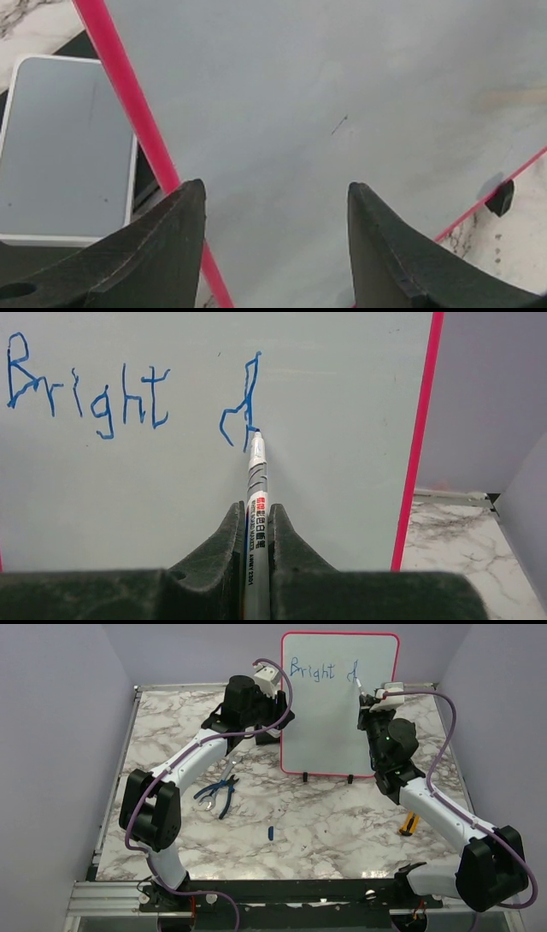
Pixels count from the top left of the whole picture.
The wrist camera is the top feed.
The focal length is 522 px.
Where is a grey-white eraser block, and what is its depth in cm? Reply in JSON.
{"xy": [63, 149], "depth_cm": 27.6}
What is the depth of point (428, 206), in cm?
32.3
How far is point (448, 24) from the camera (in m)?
0.213
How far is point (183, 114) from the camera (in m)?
0.153
